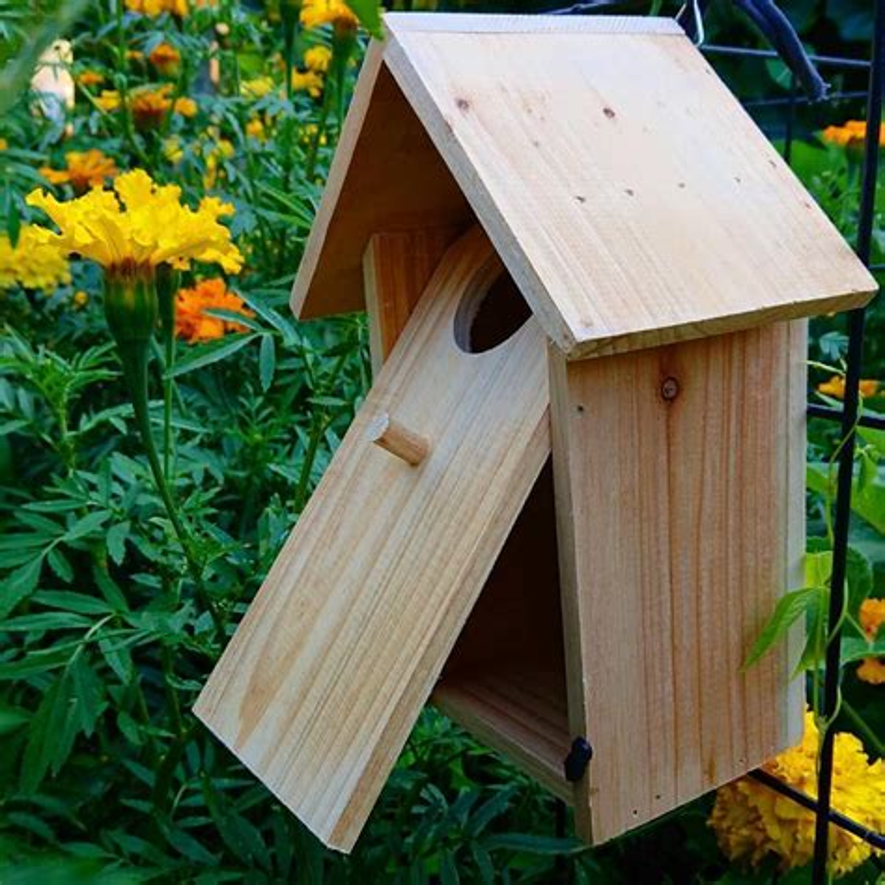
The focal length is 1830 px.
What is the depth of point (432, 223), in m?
0.603
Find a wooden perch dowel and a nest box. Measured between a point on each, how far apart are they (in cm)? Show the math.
Wooden perch dowel: at (398, 439), depth ~ 52.7 cm
Nest box: at (549, 430), depth ~ 49.7 cm
Offset across the image ~ 4.2 cm
Depth offset = 52.7 - 49.7 = 3.0 cm
Straight-line distance = sqrt(offset across the image**2 + depth offset**2) = sqrt(4.2**2 + 3.0**2) = 5.2 cm
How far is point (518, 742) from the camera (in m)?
0.546
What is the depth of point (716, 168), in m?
0.522
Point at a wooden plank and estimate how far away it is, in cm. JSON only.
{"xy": [387, 566], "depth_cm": 52.9}
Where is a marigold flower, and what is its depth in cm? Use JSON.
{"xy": [139, 226], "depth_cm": 55.4}
